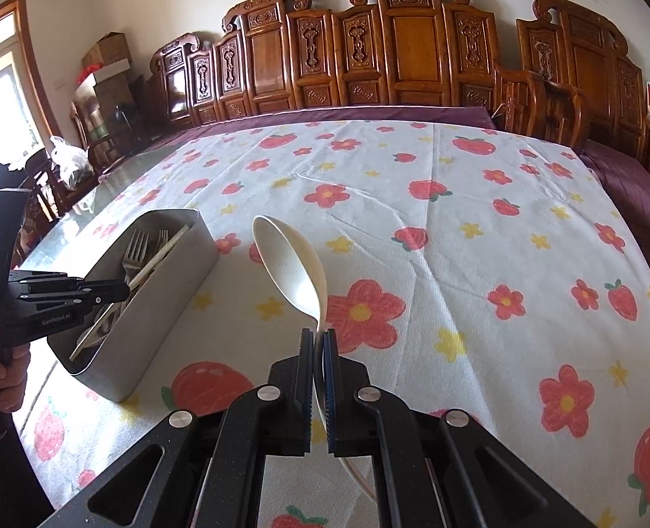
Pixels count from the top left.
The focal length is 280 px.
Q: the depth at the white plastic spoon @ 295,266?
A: 148 mm
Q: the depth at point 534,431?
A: 120 mm
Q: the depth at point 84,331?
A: 216 mm
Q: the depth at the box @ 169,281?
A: 225 mm
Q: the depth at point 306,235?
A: 294 mm
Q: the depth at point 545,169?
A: 335 mm
